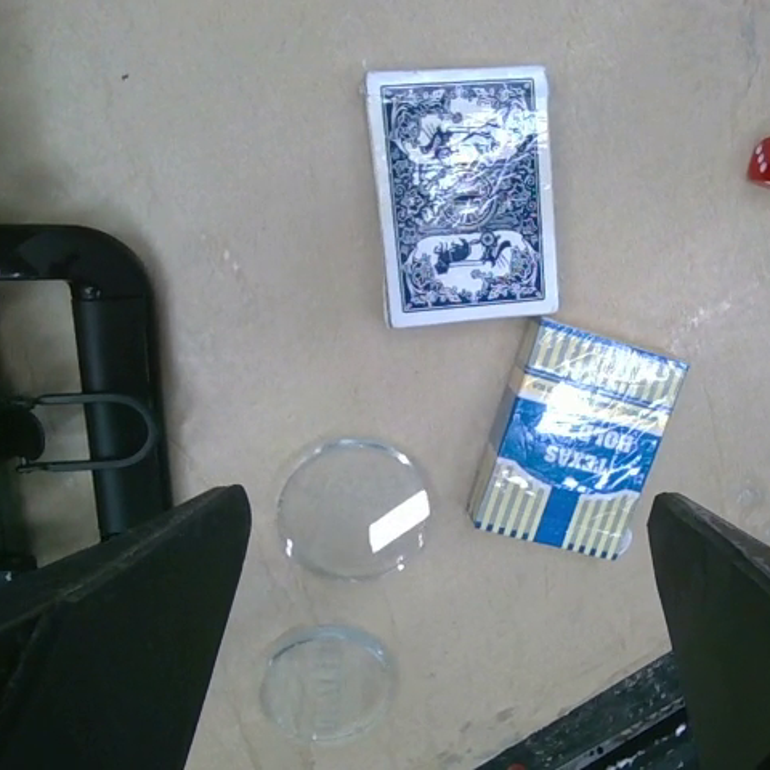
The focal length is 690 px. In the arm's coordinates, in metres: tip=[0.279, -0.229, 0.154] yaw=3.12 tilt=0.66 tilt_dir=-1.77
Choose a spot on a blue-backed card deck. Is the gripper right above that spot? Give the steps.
Blue-backed card deck: pixel (456, 119)
Where the gripper would land: (415, 380)
Offset right in the image ≈ 0.014 m
Offset up in the image ≈ 0.099 m
Image right, in the arm's axes = (cos(yaw), sin(yaw)) = (cos(3.12), sin(3.12)) = (-1.000, 0.022)
Image up, in the arm's axes = (-sin(yaw), cos(yaw)) = (-0.022, -1.000)
Move = offset right · image right + offset up · image up = 0.014 · (-1.000, 0.022) + 0.099 · (-0.022, -1.000) = (-0.016, -0.099) m
Goal = tip + move = (0.279, -0.229) + (-0.016, -0.099) = (0.263, -0.328) m
Length of the move = √((-0.016)² + (-0.099)²) = 0.100 m
Lined up (within 0.02 m)? 0.100 ≥ 0.02, so no
